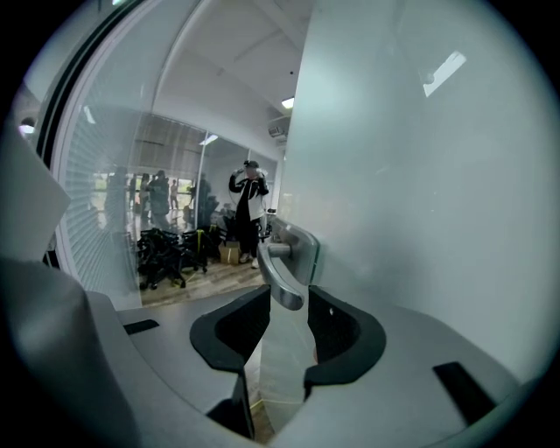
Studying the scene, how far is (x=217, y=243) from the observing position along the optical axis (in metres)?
2.190

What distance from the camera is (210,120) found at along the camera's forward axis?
203.4 cm

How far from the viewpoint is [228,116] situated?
89.76 inches

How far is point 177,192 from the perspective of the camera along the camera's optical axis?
6.497 feet

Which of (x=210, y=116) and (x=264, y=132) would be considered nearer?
(x=210, y=116)

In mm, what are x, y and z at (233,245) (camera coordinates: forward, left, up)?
(2065, 842, -369)

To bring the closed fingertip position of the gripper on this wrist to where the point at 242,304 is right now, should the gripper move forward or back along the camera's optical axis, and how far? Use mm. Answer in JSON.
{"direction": "back", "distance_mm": 35}

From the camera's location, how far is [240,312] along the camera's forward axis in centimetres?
6.8

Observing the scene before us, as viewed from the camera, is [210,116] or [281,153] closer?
[210,116]

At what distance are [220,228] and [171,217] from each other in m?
0.948

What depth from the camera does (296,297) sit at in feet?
0.322

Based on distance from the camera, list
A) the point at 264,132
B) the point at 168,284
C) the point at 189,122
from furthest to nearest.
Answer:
the point at 264,132 > the point at 189,122 > the point at 168,284

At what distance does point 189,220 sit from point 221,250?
102.0 centimetres

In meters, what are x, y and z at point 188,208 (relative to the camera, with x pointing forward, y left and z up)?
(2.196, 1.841, 0.276)

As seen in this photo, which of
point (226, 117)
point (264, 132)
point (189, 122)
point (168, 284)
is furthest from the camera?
point (264, 132)

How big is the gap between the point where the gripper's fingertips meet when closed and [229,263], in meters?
2.148

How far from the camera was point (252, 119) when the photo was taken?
271.1cm

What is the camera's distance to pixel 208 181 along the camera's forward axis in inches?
94.93

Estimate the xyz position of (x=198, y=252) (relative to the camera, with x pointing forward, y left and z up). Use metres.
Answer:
(1.782, 1.320, -0.451)

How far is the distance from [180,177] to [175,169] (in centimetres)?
17.4

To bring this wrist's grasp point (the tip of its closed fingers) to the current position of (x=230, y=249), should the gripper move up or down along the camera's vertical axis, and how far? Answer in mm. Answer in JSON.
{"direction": "down", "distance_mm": 372}

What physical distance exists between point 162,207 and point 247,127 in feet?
8.307

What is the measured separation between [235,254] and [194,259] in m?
0.630

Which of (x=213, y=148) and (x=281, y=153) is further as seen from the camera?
(x=281, y=153)

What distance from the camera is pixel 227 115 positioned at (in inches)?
88.87

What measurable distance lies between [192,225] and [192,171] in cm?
104.1

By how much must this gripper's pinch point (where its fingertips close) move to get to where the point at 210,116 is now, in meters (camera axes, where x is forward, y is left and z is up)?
(1.901, 1.477, 2.186)
